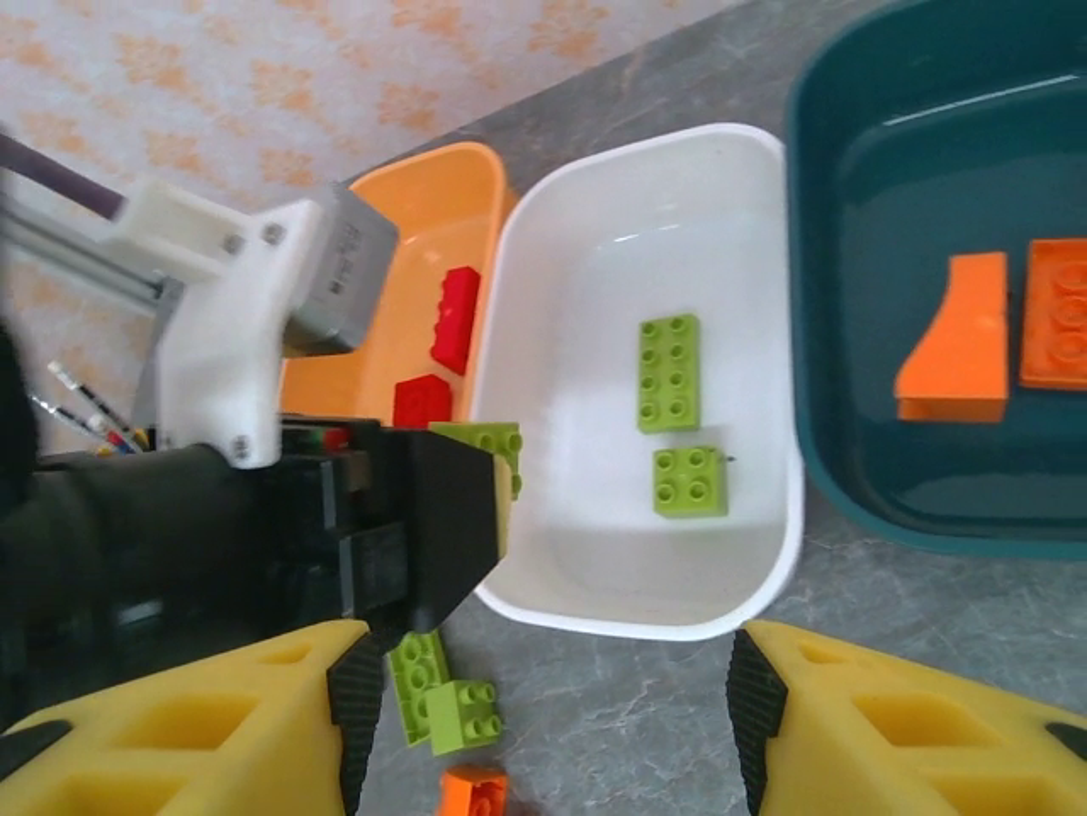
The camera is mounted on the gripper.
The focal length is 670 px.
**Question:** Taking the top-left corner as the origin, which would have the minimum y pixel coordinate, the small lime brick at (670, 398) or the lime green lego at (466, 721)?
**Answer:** the small lime brick

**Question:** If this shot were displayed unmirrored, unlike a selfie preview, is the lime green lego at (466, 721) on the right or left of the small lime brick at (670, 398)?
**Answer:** left

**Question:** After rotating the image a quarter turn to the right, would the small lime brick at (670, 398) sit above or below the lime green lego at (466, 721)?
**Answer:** below

